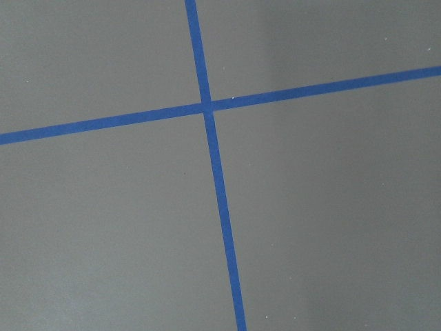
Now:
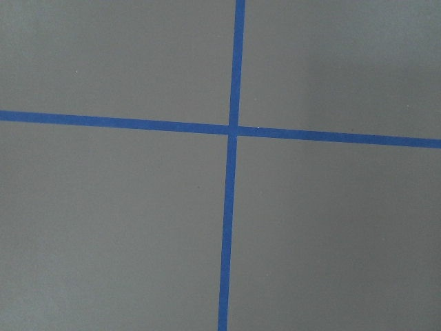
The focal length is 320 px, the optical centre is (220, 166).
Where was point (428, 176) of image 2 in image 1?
[420, 110]
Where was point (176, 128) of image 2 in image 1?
[147, 117]
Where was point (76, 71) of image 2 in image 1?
[27, 79]
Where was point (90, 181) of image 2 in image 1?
[72, 191]
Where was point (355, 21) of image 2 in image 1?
out of view
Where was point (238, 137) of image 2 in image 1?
[214, 113]
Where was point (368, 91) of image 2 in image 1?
[342, 33]
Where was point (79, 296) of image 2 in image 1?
[91, 306]
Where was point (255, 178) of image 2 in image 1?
[241, 151]
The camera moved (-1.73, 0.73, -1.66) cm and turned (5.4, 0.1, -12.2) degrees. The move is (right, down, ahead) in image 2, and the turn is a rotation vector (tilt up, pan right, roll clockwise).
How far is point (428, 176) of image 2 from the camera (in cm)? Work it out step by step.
Same point in image 1: (420, 110)
Lens distortion: small
Corrected for the turn = (420, 110) rotated by (-5.4, -0.1, 12.2) degrees = (422, 183)
Shift in y = 183 - 176 = 7 px, too small to triangulate
Depth by eye: about 35.5 cm
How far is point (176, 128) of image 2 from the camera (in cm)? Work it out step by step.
Same point in image 1: (147, 117)
Lens distortion: small
Corrected for the turn = (147, 117) rotated by (-5.4, -0.1, 12.2) degrees = (156, 133)
Shift in x = 156 - 176 = -20 px
Pixels from centre = 156 - 220 = -64 px
Depth = (focal length * move right - pixels from centre * move ahead) / shift = (320 * (-1.73) - (-64) * (-1.66)) / (-20) = (-553.6 - 106.24) / (-20) = -659.84 / (-20) = 33.0 cm
